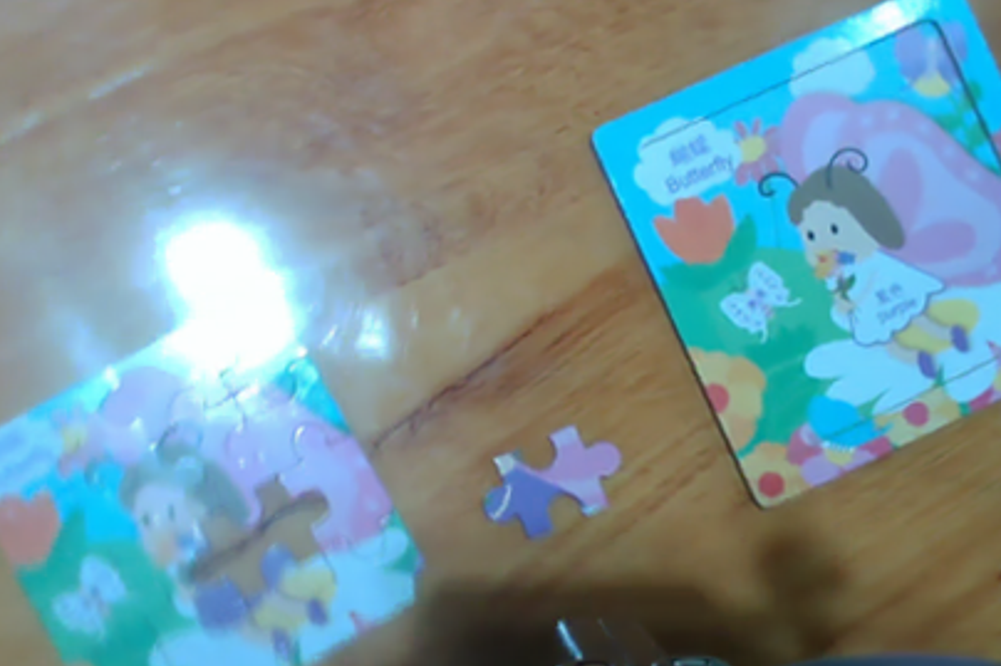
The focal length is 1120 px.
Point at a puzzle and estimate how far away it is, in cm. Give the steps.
Location: (528, 491)
Opposite edges: (486, 511), (617, 454)
Size in pixels = sqrt((617 - 486)^2 + (511 - 454)^2) = 143 px
Actual size ≈ 5.1 cm
Distance from the camera = focal length * actual size / size in pixels = 1120 * 5.1 / 143 = 39.9 cm
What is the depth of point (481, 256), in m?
0.397
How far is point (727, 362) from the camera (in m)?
0.398
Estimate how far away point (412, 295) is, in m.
0.394
